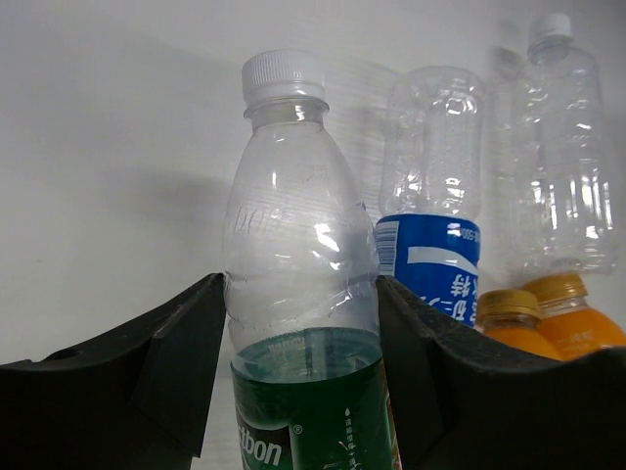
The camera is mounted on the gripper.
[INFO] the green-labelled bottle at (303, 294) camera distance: 0.13 m.
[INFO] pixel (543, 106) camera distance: 0.33 m.
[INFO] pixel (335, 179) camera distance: 0.14 m.
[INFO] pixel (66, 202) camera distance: 0.20 m.
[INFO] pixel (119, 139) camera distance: 0.22 m.
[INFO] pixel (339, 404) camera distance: 0.11 m.
